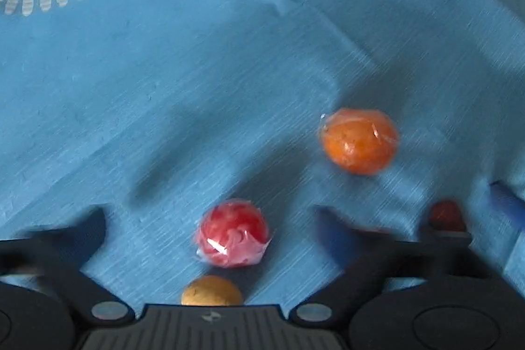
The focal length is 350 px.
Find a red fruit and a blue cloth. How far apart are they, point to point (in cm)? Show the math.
Red fruit: at (232, 233), depth ≈ 13.7 cm
Blue cloth: at (178, 74), depth ≈ 19.8 cm
Difference in the image plane ≈ 7.9 cm
Depth difference = 19.8 - 13.7 = 6.1 cm
Distance = sqrt(difference in the image plane^2 + depth difference^2) = sqrt(7.9^2 + 6.1^2) = 10.0 cm
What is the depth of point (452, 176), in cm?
16.2
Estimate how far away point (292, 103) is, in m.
0.187
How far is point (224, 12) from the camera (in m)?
0.217
